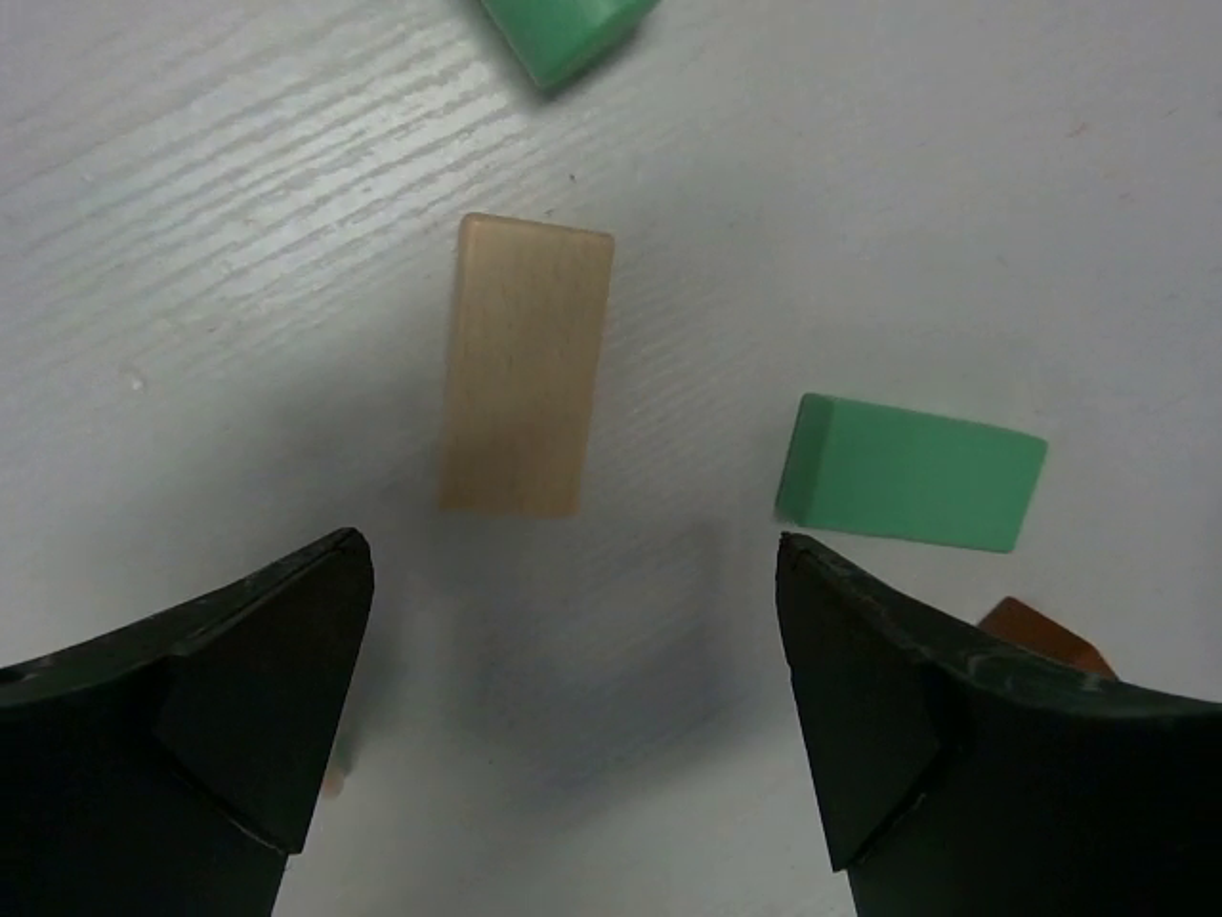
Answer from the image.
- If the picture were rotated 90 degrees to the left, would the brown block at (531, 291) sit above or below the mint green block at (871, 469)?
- below
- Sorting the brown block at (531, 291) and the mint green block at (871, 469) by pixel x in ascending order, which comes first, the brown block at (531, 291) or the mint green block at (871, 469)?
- the brown block
